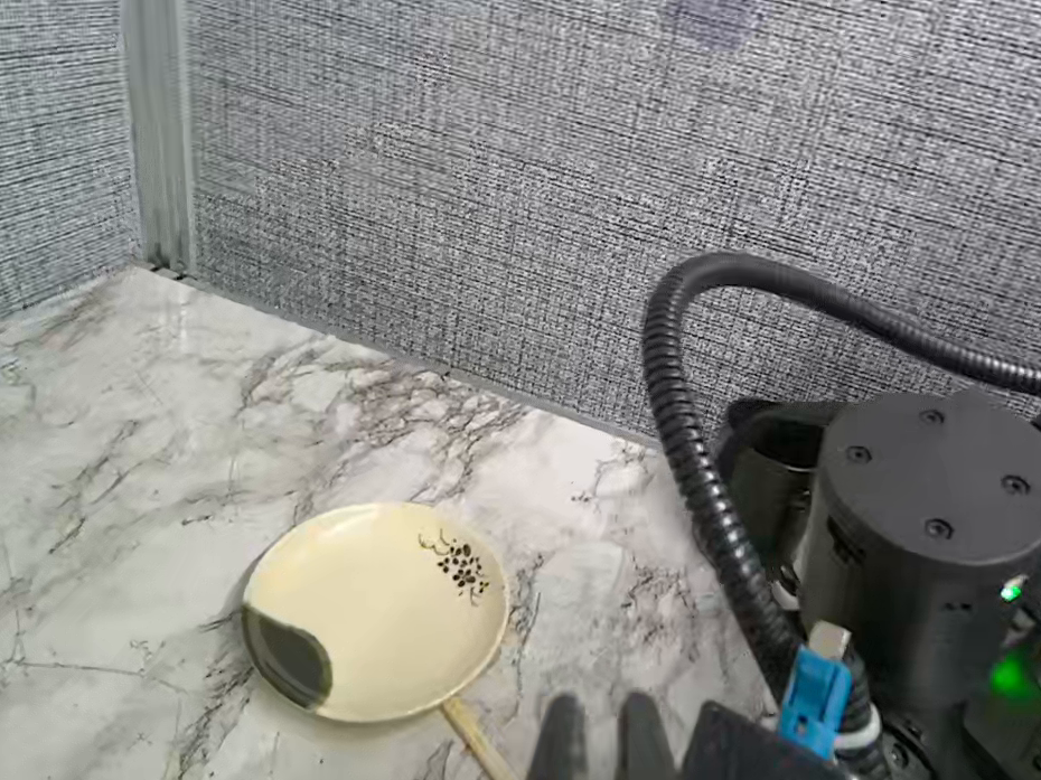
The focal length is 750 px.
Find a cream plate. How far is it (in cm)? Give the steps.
Position in the image: (375, 593)
Edges: (242, 612), (507, 612)
Size in pixels = 507 - 242 = 265 px
Real size ≈ 14.6 cm
Depth = focal length * real size / size in pixels = 750 * 14.6 / 265 = 41.3 cm
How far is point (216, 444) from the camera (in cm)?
52.9
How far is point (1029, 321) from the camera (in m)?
0.584
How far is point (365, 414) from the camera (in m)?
0.590
